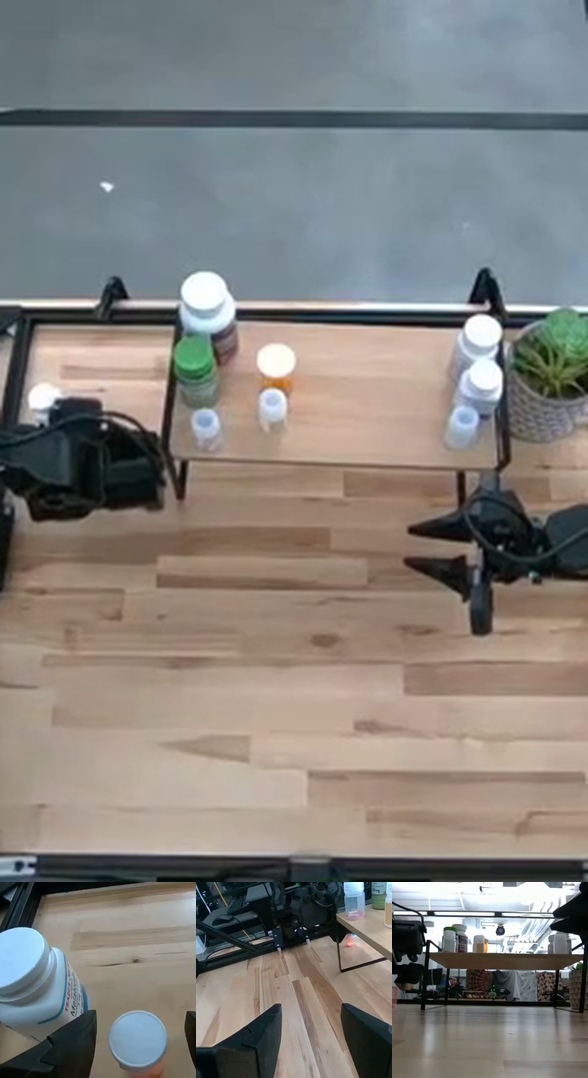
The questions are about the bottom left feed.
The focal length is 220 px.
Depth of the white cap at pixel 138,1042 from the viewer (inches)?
3.6 in
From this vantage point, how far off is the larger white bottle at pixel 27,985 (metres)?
0.110 m
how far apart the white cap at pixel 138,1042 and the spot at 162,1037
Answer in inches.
0.4 in
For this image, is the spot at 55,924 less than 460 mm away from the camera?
yes
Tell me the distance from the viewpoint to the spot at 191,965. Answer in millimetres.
181 mm
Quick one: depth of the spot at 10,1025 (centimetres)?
12.6 cm
